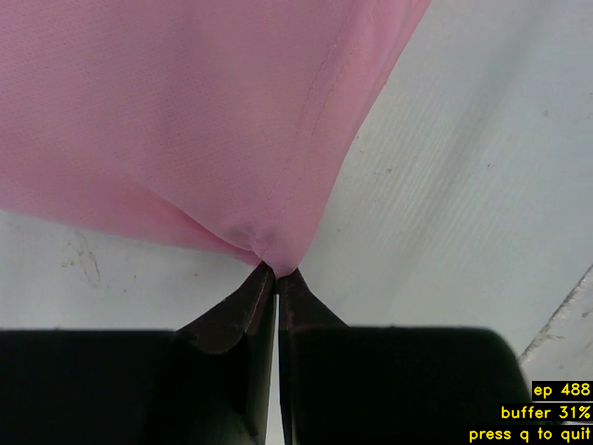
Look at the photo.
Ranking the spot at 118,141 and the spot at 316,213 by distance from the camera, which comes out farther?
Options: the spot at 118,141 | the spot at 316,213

the spot at 316,213

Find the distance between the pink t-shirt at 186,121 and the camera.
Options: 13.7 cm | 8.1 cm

13.7 cm

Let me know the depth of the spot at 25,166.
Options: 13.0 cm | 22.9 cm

13.0 cm

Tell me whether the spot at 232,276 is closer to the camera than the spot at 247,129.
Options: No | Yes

No

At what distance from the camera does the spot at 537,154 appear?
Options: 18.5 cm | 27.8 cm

18.5 cm

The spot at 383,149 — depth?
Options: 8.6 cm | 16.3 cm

16.3 cm

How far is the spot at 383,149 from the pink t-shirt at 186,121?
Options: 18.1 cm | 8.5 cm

8.5 cm

